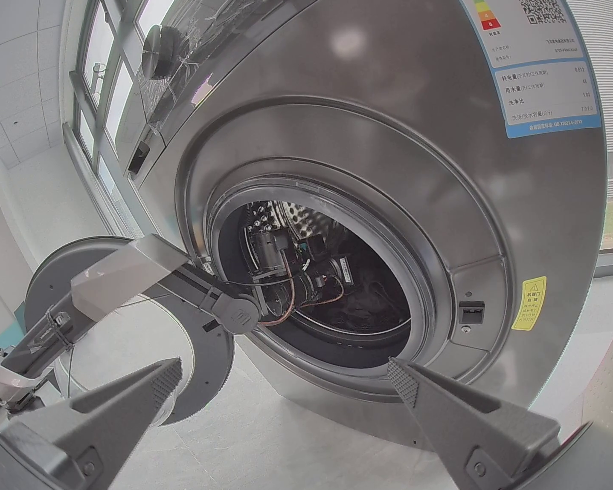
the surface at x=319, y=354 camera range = 36.1 cm
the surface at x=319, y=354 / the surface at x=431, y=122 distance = 36.3 cm
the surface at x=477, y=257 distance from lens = 13.9 cm
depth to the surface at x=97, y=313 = 18.7 cm
